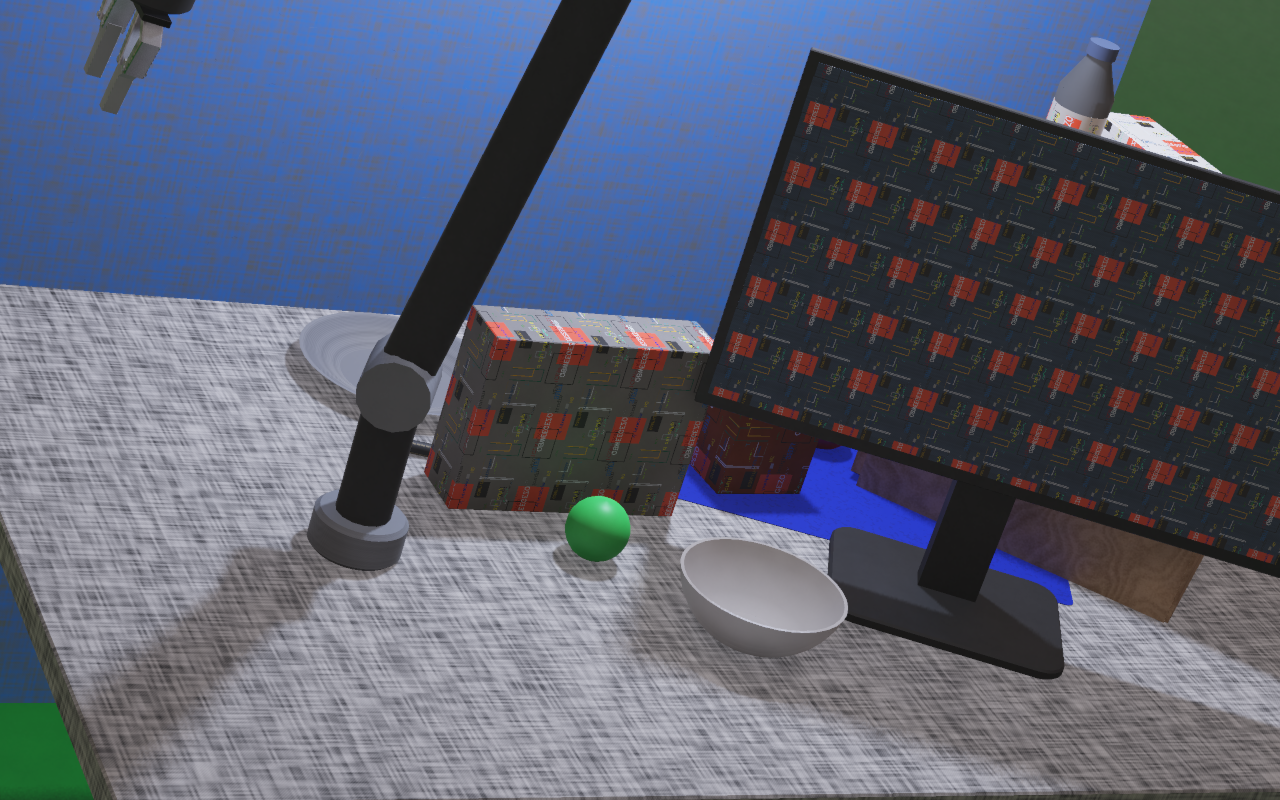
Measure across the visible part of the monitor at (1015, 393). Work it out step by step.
True size: about 46.8 cm
Edges: (938, 647), (1095, 135)
Size in pixels = sqrt((1095 - 938)^2 + (647 - 135)^2) = 536 px
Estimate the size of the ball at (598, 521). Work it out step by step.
True size: about 5.6 cm
Edges: (598, 496), (598, 561)
Size in pixels = 561 - 496 = 65 px
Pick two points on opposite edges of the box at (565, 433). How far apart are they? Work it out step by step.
True size: about 18.1 cm
Edges: (560, 512), (575, 312)
Size in pixels = sqrt((575 - 560)^2 + (512 - 312)^2) = 201 px
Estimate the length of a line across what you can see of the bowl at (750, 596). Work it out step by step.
True size: about 14.2 cm
Edges: (680, 573), (838, 626)
Size in pixels = sqrt((838 - 680)^2 + (626 - 573)^2) = 167 px
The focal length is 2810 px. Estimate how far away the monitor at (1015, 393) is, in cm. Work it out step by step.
Distance from the camera = focal length * true size / size in pixels = 2810 * 46.8 / 536 = 245.4 cm
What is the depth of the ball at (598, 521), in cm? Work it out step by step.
Distance from the camera = focal length * true size / size in pixels = 2810 * 5.6 / 65 = 242.1 cm
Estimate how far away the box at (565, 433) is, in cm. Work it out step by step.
Distance from the camera = focal length * true size / size in pixels = 2810 * 18.1 / 201 = 253.0 cm
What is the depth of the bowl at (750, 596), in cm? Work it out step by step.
Distance from the camera = focal length * true size / size in pixels = 2810 * 14.2 / 167 = 238.9 cm
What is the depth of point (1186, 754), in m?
2.433
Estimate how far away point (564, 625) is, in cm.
232.3
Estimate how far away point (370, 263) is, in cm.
304.4
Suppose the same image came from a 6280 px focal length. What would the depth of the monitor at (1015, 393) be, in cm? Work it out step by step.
Distance from the camera = focal length * true size / size in pixels = 6280 * 46.8 / 536 = 548.3 cm
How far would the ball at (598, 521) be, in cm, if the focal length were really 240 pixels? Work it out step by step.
Distance from the camera = focal length * true size / size in pixels = 240 * 5.6 / 65 = 20.7 cm
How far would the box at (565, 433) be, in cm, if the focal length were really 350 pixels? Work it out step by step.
Distance from the camera = focal length * true size / size in pixels = 350 * 18.1 / 201 = 31.5 cm
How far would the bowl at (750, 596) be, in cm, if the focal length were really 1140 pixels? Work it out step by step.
Distance from the camera = focal length * true size / size in pixels = 1140 * 14.2 / 167 = 96.9 cm
